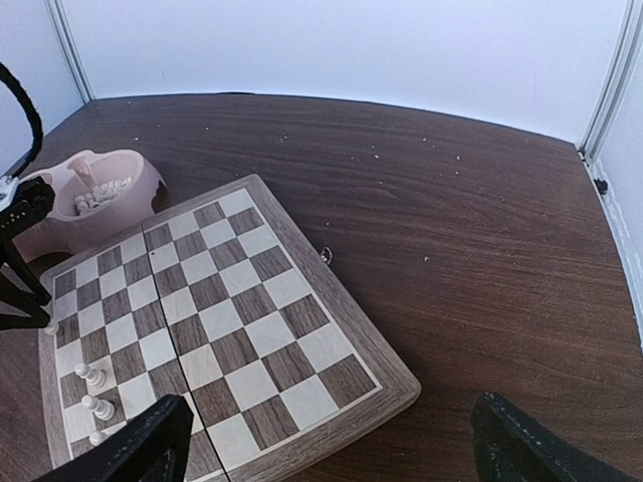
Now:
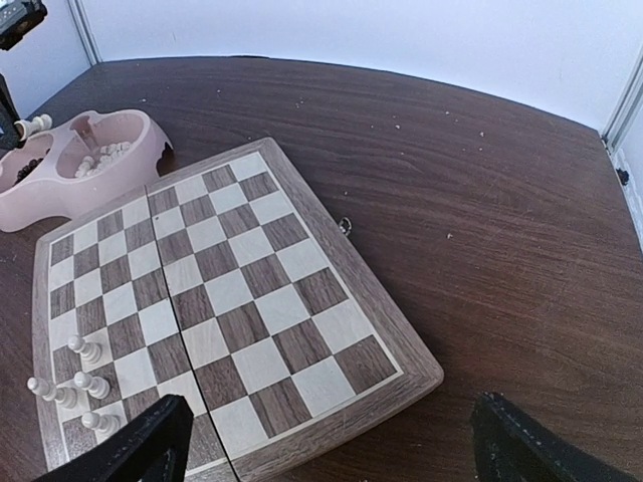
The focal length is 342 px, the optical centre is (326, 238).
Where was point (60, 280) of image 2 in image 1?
[65, 312]
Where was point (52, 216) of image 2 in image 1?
[54, 252]
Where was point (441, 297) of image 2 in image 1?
[419, 317]
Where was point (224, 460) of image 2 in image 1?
[221, 472]
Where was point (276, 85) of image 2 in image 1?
[261, 121]
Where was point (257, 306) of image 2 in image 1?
[247, 332]
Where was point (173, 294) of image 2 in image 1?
[170, 323]
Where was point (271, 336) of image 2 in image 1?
[260, 359]
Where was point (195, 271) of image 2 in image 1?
[189, 302]
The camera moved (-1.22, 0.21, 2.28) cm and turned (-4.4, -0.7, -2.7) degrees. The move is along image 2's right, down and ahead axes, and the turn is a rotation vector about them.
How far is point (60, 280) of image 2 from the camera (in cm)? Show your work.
Match in image 1: (65, 312)
Lens distortion: too large to triangulate
Depth by eye: about 24.3 cm
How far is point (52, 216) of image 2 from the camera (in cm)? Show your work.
Match in image 1: (54, 252)
Lens distortion: too large to triangulate
Depth by eye: about 32.7 cm
